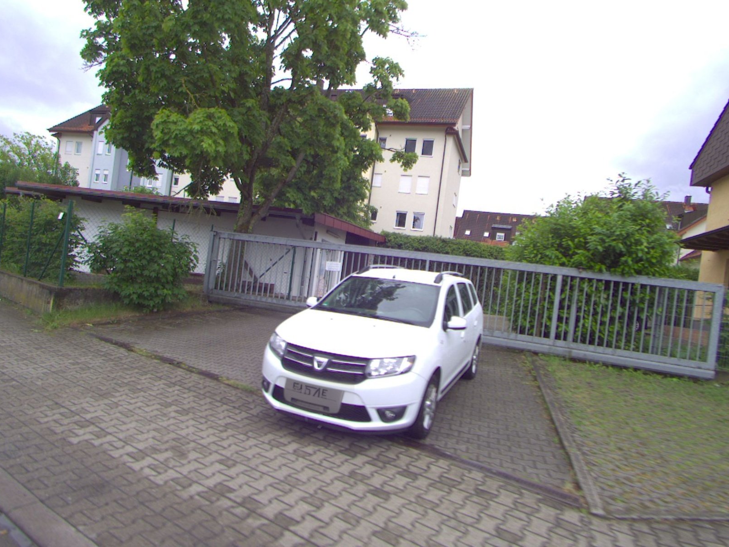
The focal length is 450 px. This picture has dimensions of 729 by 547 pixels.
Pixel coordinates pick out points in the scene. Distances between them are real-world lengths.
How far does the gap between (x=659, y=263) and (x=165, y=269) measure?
9276 millimetres

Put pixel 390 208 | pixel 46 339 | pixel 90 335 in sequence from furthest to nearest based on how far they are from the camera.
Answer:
pixel 390 208
pixel 90 335
pixel 46 339

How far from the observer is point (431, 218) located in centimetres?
3473

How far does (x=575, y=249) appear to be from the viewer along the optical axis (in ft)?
29.1

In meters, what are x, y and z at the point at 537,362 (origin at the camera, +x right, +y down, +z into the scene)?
(3.03, 1.50, 7.89)

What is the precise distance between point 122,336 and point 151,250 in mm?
1708

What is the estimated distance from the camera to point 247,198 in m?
11.4

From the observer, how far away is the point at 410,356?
3947mm

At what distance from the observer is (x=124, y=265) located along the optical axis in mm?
8264

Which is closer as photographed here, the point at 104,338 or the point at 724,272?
the point at 104,338

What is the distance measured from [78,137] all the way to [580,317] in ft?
180

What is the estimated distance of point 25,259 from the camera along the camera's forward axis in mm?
10477

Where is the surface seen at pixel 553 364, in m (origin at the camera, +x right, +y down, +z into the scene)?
(3.23, 1.50, 7.69)

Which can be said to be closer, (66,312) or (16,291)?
(66,312)

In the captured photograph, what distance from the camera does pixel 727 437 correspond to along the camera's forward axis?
202 inches

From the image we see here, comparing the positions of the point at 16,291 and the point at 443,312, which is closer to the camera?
the point at 443,312

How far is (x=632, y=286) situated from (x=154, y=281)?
29.6 ft

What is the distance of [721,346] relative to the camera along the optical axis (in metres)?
8.52

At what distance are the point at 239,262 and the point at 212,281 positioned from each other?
790 millimetres

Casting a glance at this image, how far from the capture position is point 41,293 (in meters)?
8.52

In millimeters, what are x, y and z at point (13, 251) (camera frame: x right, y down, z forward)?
(-9246, -544, 11738)

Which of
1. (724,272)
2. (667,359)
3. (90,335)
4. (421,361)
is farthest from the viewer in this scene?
(724,272)

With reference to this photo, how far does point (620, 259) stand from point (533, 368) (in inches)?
115
